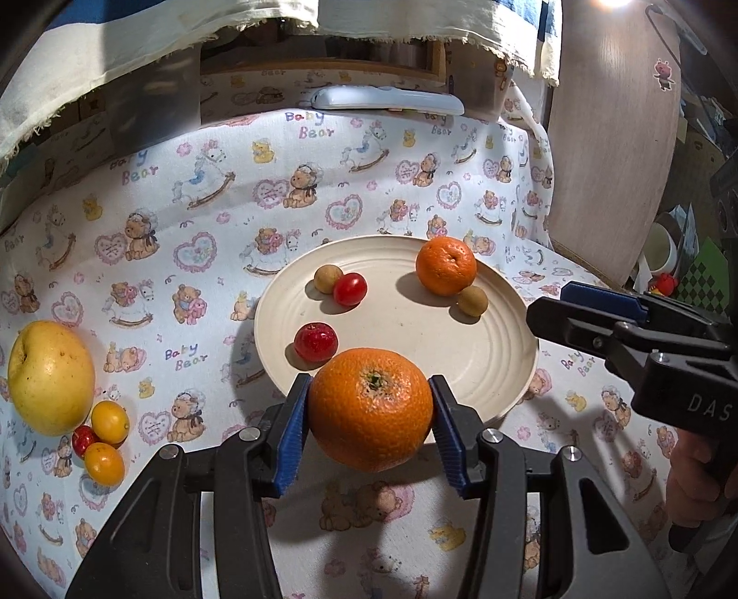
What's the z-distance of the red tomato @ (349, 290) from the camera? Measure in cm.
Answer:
Approximately 20.8 centimetres
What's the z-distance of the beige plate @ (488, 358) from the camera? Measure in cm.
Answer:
Approximately 18.4 centimetres
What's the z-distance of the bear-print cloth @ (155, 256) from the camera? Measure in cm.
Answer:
Approximately 16.6 centimetres
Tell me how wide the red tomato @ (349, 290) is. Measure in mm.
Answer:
Approximately 27 millimetres
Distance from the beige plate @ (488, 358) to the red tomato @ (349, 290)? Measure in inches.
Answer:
Approximately 4.4 inches
